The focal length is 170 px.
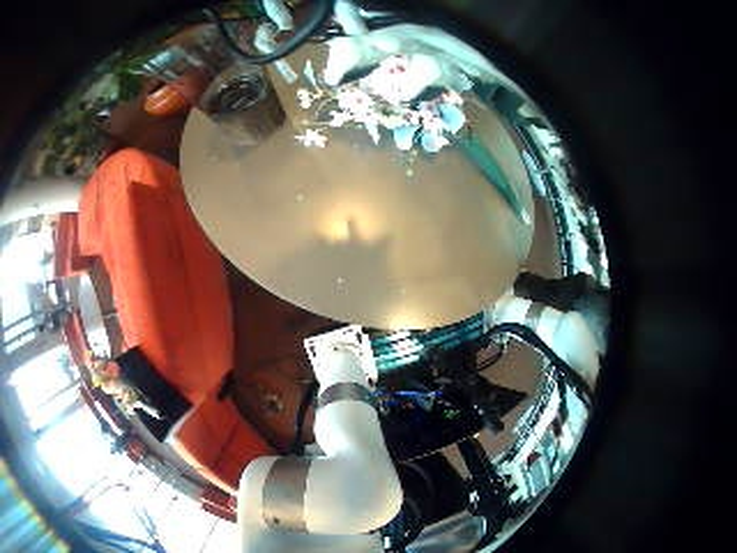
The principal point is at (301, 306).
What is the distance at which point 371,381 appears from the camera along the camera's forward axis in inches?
14.68

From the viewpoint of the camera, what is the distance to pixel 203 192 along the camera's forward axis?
0.267 m

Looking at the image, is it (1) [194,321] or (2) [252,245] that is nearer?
(2) [252,245]

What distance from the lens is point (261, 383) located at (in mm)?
1225

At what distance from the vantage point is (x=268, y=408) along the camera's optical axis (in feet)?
4.210

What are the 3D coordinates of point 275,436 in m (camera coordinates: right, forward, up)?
(-0.237, 1.371, -1.225)

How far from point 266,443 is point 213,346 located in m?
1.241

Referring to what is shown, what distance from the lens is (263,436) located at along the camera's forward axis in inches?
55.07

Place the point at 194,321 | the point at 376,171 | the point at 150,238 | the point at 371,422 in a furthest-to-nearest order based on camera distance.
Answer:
1. the point at 194,321
2. the point at 150,238
3. the point at 376,171
4. the point at 371,422

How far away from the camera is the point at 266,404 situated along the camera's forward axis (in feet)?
4.177

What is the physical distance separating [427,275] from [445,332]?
0.644 feet

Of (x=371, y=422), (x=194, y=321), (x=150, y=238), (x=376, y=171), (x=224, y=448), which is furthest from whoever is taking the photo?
(x=224, y=448)

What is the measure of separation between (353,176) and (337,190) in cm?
3.7

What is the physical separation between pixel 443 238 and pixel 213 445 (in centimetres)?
164.4

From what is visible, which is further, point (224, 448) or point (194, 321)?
point (224, 448)

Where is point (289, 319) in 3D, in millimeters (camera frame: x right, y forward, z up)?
(-72, 1078, -78)

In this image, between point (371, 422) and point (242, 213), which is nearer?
point (371, 422)

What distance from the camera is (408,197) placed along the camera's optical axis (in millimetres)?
219

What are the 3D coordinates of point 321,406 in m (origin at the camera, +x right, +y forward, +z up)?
(0.031, 0.229, -0.147)

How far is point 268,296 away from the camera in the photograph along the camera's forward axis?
1.068m

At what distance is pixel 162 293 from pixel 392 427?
3.008 feet

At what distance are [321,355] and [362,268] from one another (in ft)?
0.685

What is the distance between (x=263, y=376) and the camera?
3.956ft
